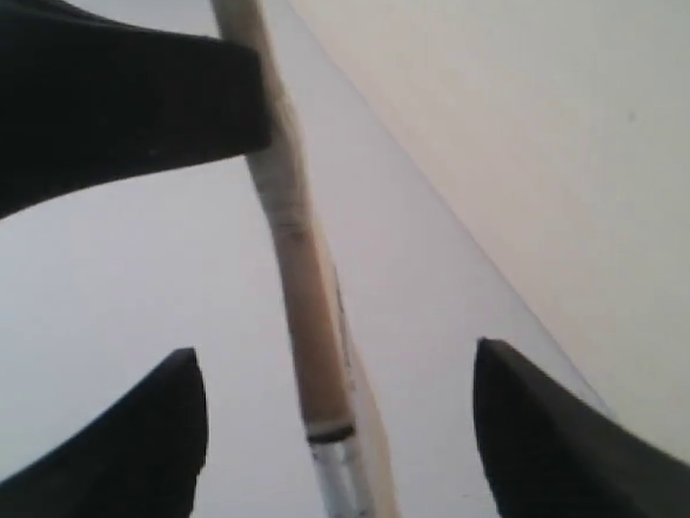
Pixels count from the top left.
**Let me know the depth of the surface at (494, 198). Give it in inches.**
17

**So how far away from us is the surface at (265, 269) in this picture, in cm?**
46

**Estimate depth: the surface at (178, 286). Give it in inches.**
17

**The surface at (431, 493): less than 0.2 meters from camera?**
No

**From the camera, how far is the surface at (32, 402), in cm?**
39

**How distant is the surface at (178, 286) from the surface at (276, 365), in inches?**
4

